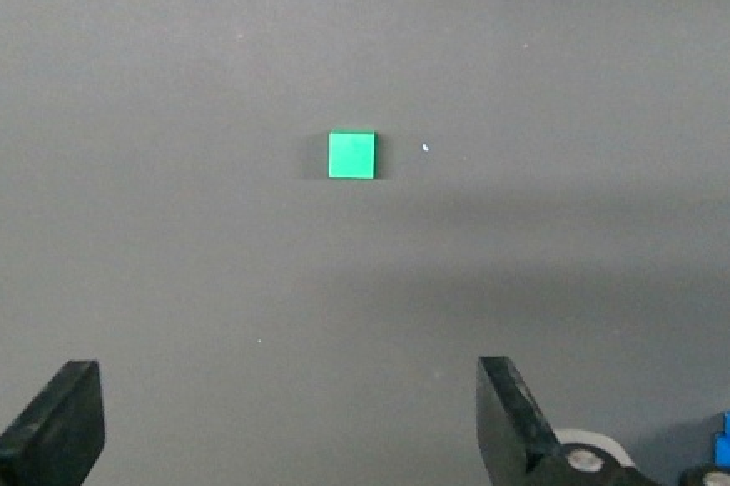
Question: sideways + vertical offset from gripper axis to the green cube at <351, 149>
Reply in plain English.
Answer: The in-plane displacement from the gripper axis to the green cube at <351, 149> amounts to 0.025 metres to the right and 0.038 metres up.

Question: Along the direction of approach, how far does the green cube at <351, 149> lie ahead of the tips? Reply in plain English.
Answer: To be level with the green cube at <351, 149>, the gripper must still advance 0.351 metres.

